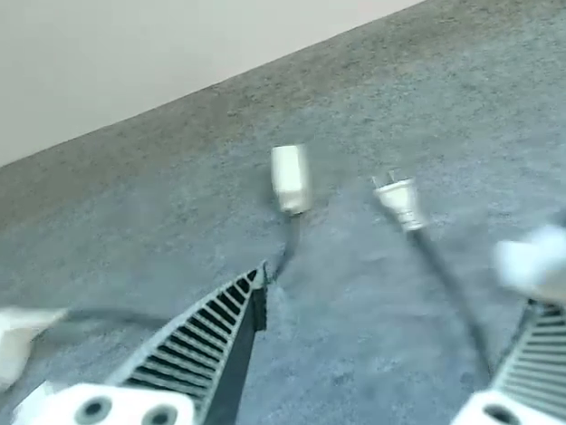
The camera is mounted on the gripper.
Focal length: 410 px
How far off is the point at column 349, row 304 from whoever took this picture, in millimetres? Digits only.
250
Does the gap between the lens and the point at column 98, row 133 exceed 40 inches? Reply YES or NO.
NO
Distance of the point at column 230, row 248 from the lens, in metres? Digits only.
0.304
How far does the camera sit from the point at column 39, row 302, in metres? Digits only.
0.323
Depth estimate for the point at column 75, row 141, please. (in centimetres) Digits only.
47.6
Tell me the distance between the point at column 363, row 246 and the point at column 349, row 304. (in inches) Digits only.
1.7
